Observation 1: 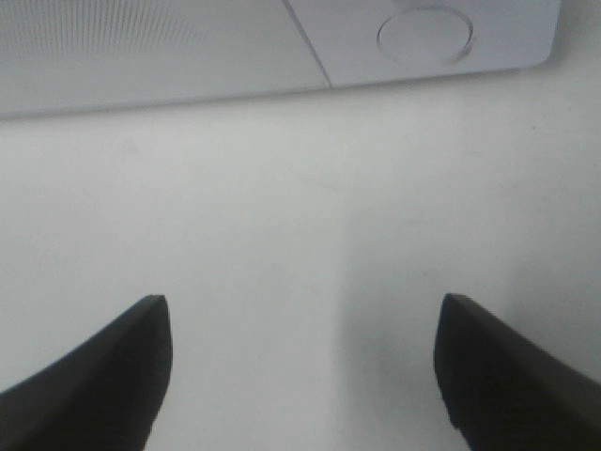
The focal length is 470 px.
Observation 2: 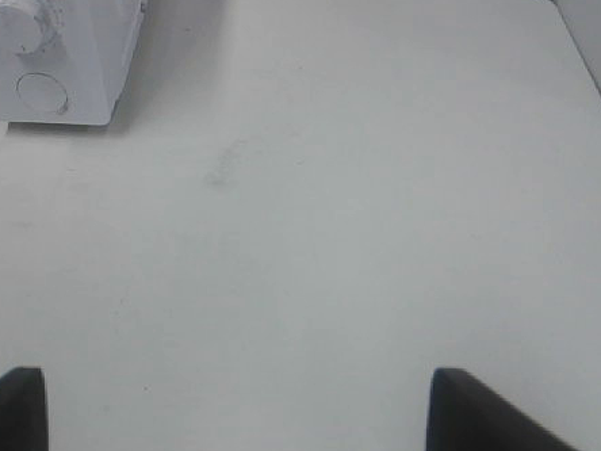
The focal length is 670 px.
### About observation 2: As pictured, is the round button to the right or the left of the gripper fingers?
Left.

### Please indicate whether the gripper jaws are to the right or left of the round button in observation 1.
Left.

